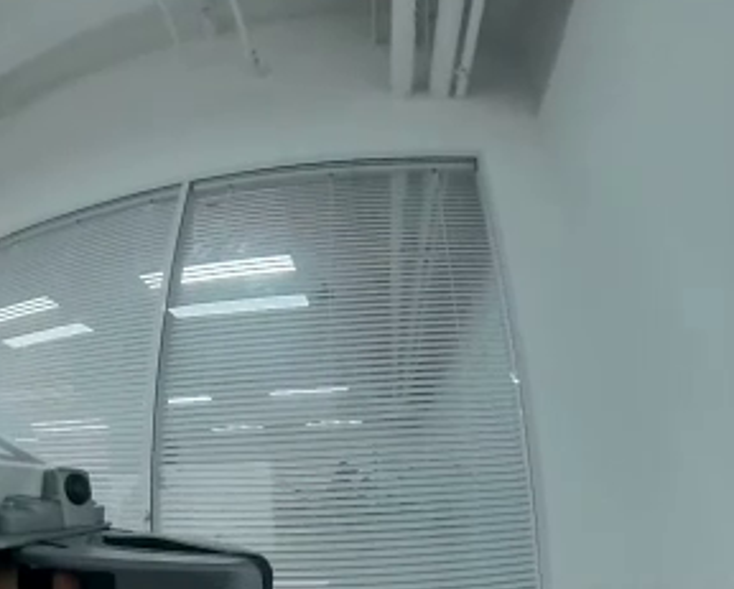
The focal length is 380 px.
- Is distance camera to the spot at (337, 319) smaller than 0.8 m? Reply YES or NO.
- NO
- How far back from the lens is the spot at (401, 195)? No need to be exact.
- Approximately 1.5 m
- Distance of the spot at (505, 518) from the lens? No need to be exact.
- Approximately 0.9 m
